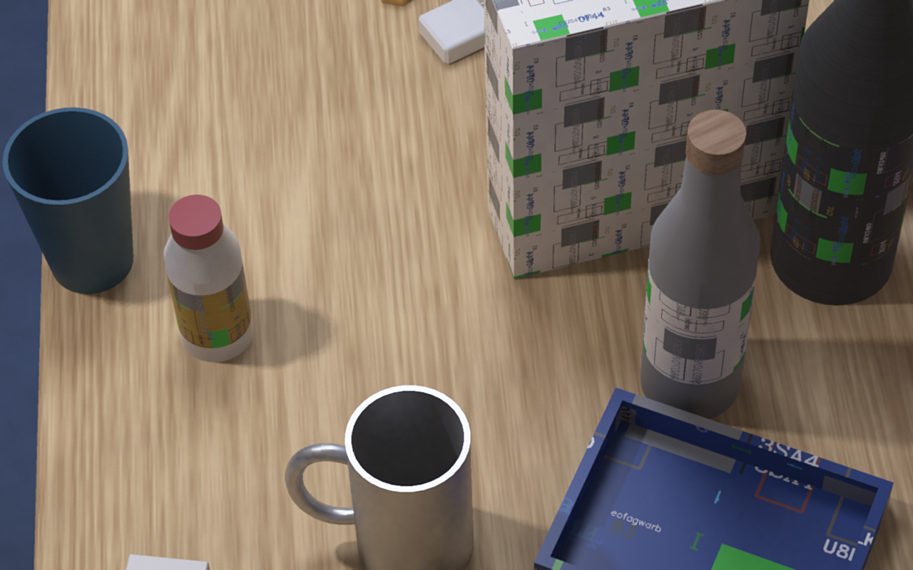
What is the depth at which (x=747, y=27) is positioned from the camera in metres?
1.293

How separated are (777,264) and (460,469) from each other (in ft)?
0.979

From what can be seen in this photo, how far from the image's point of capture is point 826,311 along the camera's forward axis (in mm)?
1405

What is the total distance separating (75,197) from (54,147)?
46mm

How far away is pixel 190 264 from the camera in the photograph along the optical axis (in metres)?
1.321

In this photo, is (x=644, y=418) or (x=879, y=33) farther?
(x=644, y=418)

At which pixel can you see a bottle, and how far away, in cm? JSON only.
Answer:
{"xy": [207, 281], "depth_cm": 132.8}

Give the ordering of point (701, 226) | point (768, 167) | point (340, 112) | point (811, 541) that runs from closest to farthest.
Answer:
point (701, 226) → point (811, 541) → point (768, 167) → point (340, 112)

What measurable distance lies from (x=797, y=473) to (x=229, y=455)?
330 mm

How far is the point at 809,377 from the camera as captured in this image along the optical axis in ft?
4.517

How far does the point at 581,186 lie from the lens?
4.486 feet

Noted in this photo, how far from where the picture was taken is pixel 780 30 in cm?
130.3

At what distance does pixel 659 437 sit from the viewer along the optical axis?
1351 millimetres

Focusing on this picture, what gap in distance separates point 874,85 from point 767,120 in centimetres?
12.5

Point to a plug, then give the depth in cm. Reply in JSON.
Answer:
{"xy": [454, 28], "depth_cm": 152.5}

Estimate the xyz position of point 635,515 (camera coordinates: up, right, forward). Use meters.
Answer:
(-0.132, 0.102, 1.321)

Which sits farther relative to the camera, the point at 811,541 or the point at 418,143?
the point at 418,143

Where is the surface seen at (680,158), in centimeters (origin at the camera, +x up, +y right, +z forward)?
(7.5, 13.3, 137.3)

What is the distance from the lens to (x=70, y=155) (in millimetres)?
1402
